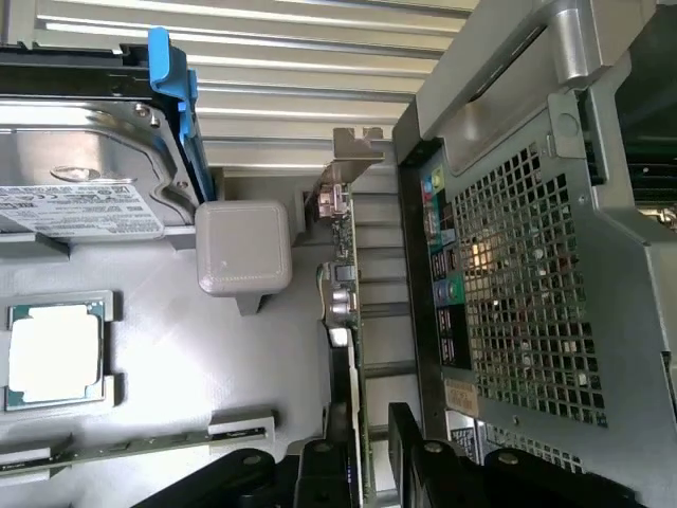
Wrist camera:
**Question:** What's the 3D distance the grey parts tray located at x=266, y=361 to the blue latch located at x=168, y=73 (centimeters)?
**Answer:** ~18.2 cm

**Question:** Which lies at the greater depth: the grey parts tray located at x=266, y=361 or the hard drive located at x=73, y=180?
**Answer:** the grey parts tray

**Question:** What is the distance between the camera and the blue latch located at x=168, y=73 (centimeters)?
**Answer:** ~11.6 cm

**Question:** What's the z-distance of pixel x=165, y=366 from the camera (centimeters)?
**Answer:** ~24.4 cm

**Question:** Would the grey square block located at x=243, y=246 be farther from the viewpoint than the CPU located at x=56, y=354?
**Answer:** no

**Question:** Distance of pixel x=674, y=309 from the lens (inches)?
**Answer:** ~4.7 in

